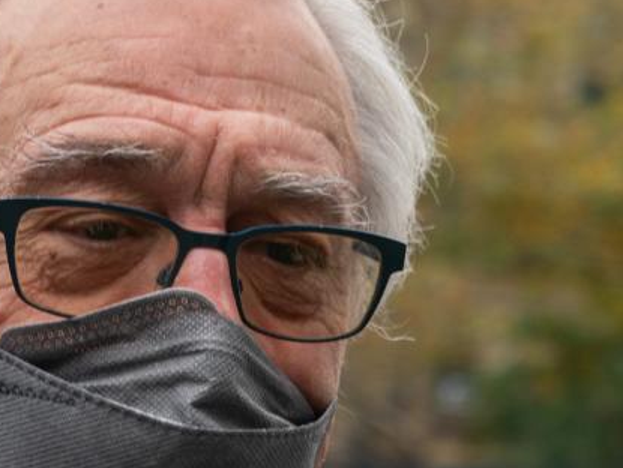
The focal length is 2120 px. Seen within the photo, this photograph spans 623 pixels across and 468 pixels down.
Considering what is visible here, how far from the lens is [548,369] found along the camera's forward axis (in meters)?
32.2

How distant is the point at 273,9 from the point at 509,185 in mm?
19360

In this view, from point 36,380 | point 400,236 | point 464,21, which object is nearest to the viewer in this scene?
point 36,380

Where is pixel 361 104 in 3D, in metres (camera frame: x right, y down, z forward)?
(0.05, -0.14, 2.25)

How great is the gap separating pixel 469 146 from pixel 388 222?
60.7ft

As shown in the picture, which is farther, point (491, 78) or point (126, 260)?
point (491, 78)

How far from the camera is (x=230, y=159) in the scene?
6.62ft

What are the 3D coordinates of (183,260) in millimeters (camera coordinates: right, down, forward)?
(-118, 24, 1969)

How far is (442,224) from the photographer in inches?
866

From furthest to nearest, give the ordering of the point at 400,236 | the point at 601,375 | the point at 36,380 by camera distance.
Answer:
1. the point at 601,375
2. the point at 400,236
3. the point at 36,380

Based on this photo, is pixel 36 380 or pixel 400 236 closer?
pixel 36 380

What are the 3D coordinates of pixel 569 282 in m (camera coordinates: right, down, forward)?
(2.92, 0.56, 24.24)

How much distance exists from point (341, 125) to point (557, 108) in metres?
20.4

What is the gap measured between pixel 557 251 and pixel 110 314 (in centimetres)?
2145

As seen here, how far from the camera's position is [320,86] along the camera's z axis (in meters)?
2.15

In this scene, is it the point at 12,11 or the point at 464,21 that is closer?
the point at 12,11

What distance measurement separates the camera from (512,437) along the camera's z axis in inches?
1440

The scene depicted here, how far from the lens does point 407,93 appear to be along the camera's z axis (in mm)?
2331

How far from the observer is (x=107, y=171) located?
6.56ft

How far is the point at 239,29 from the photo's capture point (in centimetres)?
210

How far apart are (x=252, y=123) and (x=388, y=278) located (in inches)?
9.3

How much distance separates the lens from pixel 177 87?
2038 mm

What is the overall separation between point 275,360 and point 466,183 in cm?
1931
